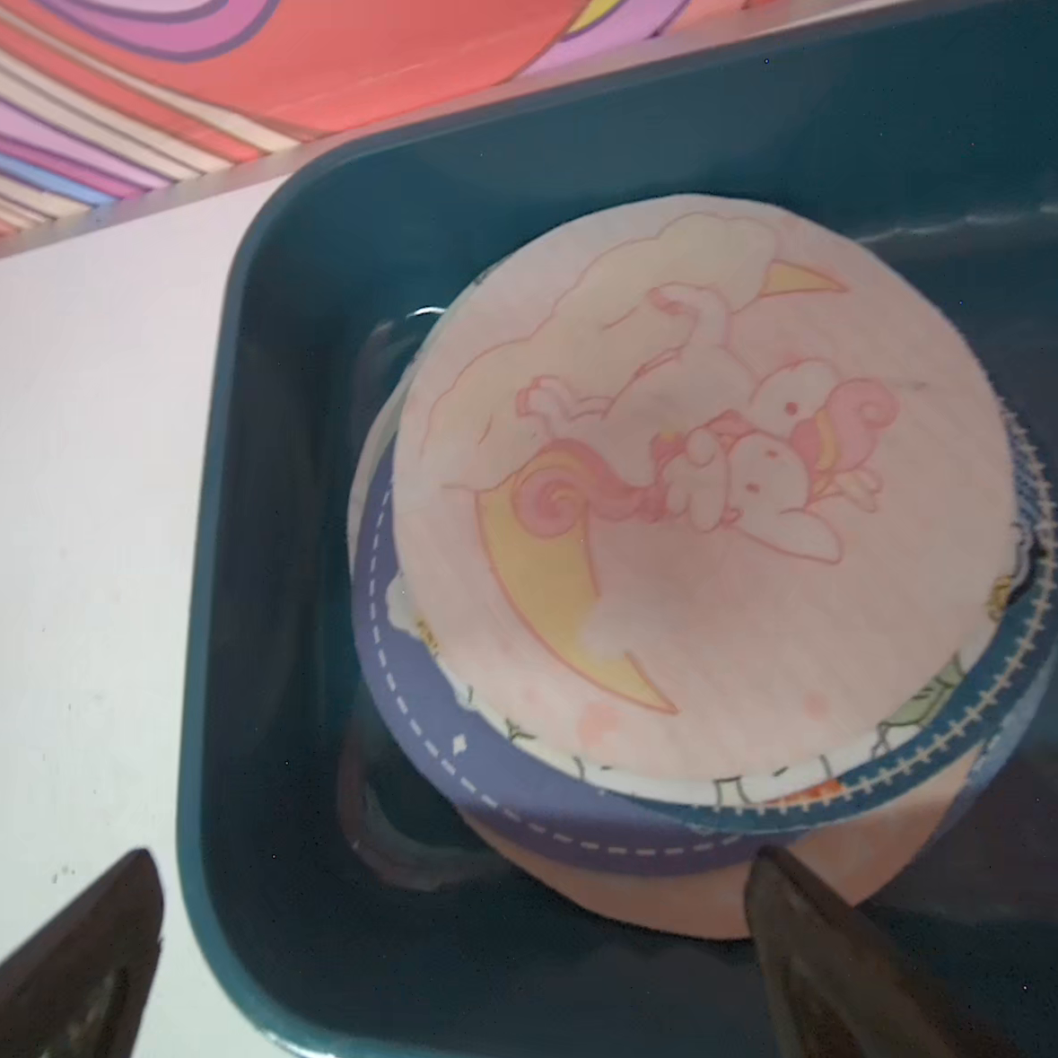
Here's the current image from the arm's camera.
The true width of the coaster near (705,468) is 18.0 centimeters.
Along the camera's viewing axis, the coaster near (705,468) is 18.3 centimeters out.
